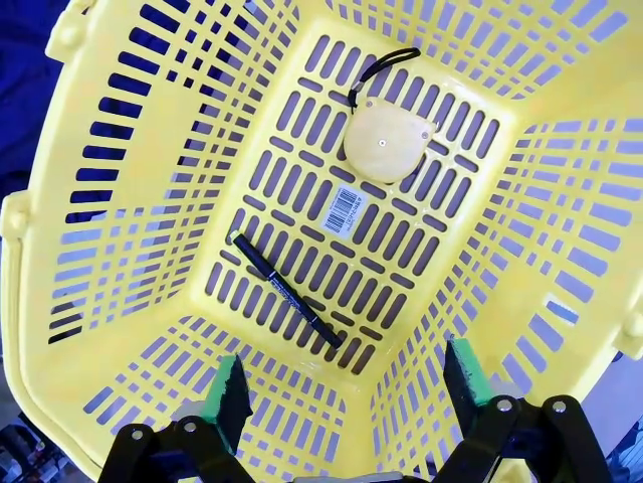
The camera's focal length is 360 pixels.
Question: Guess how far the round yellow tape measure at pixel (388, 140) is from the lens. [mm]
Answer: 251 millimeters.

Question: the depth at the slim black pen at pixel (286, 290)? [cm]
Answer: 30.0 centimeters.

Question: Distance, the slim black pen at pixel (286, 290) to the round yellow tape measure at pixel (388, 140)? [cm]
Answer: 14.4 centimeters.

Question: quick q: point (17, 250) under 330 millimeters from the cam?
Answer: Yes.

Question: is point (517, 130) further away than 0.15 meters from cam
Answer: Yes.

